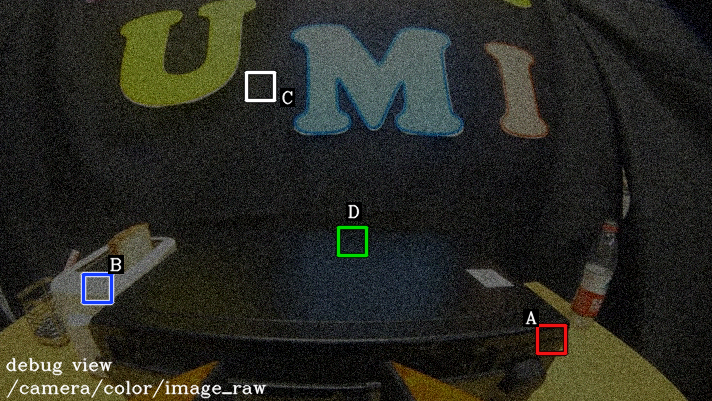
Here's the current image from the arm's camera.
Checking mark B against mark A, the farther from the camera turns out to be mark B.
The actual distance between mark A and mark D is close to 22 centimeters.
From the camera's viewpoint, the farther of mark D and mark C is mark C.
